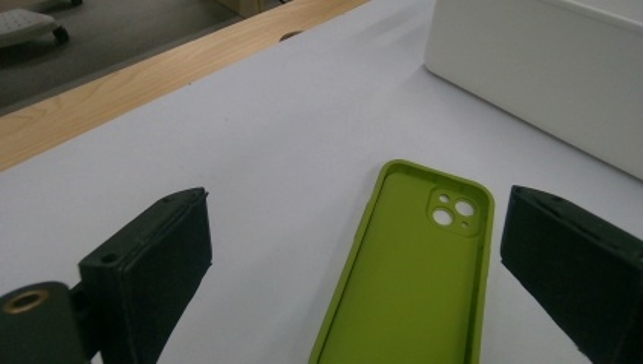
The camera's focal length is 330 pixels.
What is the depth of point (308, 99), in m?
0.286
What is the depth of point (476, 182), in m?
0.220
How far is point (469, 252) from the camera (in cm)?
19.9
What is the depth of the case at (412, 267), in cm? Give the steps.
Real size ≈ 7.9 cm
Edge pixels: (347, 260), (487, 275)
Apparent size = √((487 − 347)² + (275 − 260)²) = 141 px
Distance from the camera = focal length × real size ÷ apparent size = 330 × 7.9 ÷ 141 = 18.5 cm
